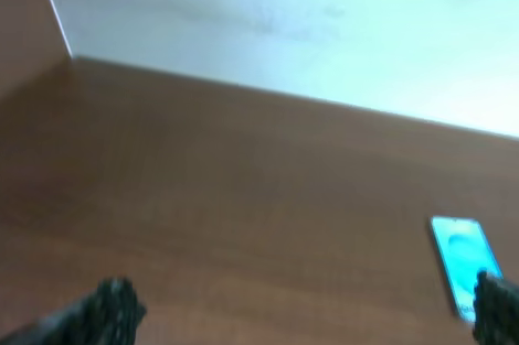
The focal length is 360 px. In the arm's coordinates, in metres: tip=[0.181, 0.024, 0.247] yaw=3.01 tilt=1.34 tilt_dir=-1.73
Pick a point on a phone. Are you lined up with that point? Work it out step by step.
Phone: at (462, 244)
Spot straight below the gripper: below the image
Gap right in the image ≈ 0.230 m
Gap up in the image ≈ 0.240 m
Image right, in the arm's axes = (cos(yaw), sin(yaw)) = (cos(3.01), sin(3.01)) = (-0.991, 0.131)
Image up, in the arm's axes = (-sin(yaw), cos(yaw)) = (-0.131, -0.991)
Move = gap right * image right + gap up * image up = 0.230 * (-0.991, 0.131) + 0.240 * (-0.131, -0.991) = (-0.259, -0.208) m
Goal = tip + move = (0.181, 0.024) + (-0.259, -0.208) = (-0.078, -0.184) m
Distance to move = sqrt((-0.259)^2 + (-0.208)^2) = 0.332 m
Lined up (within 0.02 m)? 0.332 >= 0.02, so no
